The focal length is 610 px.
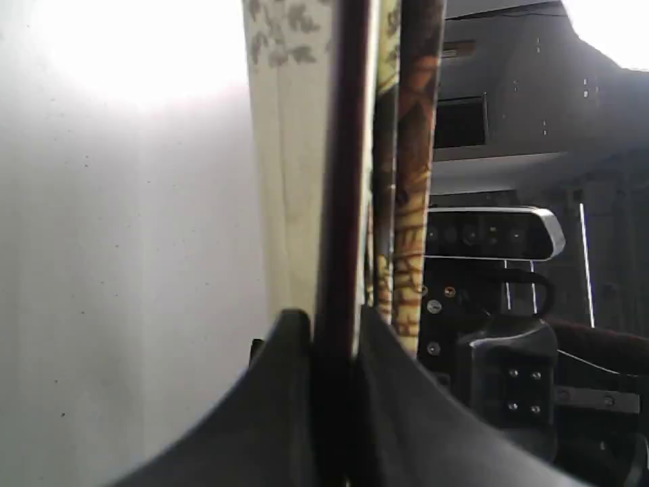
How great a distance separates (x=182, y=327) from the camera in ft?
1.343

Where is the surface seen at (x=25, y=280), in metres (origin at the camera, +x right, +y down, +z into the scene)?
(-0.123, 0.015, 0.252)

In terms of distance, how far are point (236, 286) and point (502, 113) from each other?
5077 millimetres

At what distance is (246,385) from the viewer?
8.8cm

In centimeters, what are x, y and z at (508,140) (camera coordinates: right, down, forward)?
(159.9, -89.7, 527.9)

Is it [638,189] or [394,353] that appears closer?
[394,353]

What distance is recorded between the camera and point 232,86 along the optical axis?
1.836ft

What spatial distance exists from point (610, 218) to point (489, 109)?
4.445 ft

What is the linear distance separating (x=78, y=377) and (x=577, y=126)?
17.338 feet

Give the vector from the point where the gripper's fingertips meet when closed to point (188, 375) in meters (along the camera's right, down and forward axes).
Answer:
(-0.092, 0.066, 0.293)

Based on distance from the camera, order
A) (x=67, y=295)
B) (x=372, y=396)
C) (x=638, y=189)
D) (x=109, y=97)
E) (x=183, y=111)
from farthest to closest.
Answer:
(x=638, y=189) > (x=183, y=111) > (x=109, y=97) > (x=67, y=295) > (x=372, y=396)

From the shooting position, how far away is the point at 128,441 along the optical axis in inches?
12.97

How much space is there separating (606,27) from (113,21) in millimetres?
2840

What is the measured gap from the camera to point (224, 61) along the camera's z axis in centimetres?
54.0

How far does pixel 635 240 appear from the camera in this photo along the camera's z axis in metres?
5.022

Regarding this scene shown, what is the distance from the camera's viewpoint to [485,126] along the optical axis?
5.321m

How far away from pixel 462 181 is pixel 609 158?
125.3 centimetres

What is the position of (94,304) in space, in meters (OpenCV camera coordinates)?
(-0.114, 0.030, 0.304)

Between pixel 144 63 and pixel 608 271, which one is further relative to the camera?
pixel 608 271

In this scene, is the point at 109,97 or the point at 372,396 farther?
the point at 109,97

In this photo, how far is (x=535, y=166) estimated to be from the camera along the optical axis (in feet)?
17.503

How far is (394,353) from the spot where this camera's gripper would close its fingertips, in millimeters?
28

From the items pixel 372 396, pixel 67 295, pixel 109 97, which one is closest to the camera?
pixel 372 396

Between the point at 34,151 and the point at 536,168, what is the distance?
5489 millimetres

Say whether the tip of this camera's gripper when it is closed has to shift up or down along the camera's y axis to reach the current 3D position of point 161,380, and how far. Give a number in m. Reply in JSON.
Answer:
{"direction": "down", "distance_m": 0.060}

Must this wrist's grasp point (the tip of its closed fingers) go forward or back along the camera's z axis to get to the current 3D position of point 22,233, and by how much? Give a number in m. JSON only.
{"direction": "forward", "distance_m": 0.128}

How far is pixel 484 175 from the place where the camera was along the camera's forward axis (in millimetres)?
5569
